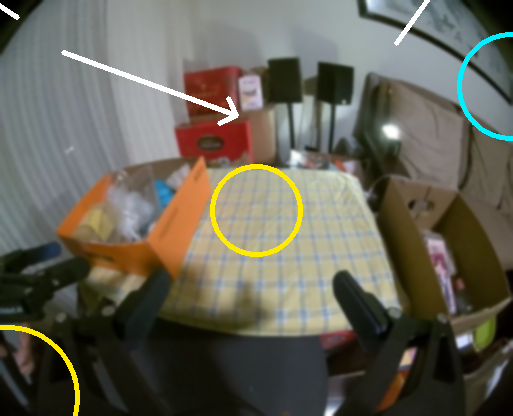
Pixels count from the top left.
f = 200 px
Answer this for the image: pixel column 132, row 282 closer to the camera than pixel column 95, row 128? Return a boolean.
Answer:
True
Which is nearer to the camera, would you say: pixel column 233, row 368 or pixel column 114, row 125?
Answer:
pixel column 233, row 368
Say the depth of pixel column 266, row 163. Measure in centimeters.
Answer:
91.4
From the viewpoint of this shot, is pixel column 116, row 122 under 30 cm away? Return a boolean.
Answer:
False
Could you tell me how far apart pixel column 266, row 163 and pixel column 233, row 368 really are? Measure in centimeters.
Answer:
84.4
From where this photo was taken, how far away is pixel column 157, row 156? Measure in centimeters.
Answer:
62.0
